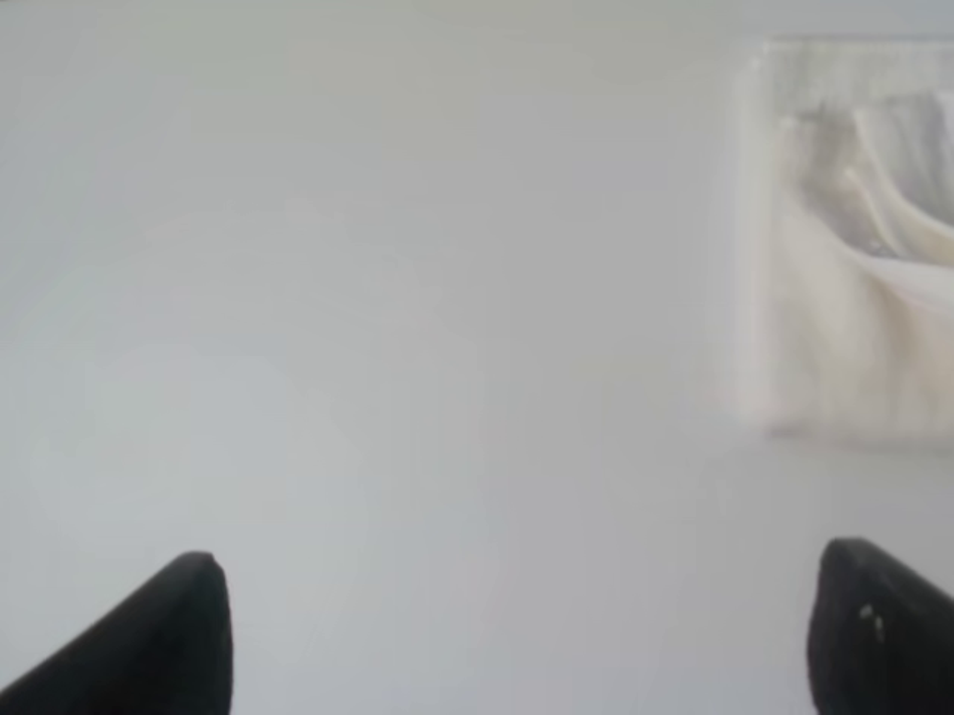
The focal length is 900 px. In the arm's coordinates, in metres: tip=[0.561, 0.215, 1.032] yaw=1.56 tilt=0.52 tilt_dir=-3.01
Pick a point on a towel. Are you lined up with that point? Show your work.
Towel: pixel (853, 253)
Going straight down, the gripper lands at: (546, 500)
Error right in the picture ~ 0.131 m
Error up in the picture ~ 0.102 m
Picture right, in the arm's axes = (cos(yaw), sin(yaw)) = (cos(1.56), sin(1.56)) = (0.011, 1.000)
Picture up, in the arm's axes = (-sin(yaw), cos(yaw)) = (-1.000, 0.011)
Move = error right * picture right + error up * picture up = 0.131 * (0.011, 1.000) + 0.102 * (-1.000, 0.011) = (-0.101, 0.132) m
Target = tip + move = (0.561, 0.215) + (-0.101, 0.132) = (0.460, 0.347) m
Length of the move = sqrt((-0.101)**2 + 0.132**2) = 0.166 m
Lined up (within 0.02 m)? 0.166 >= 0.02, so no
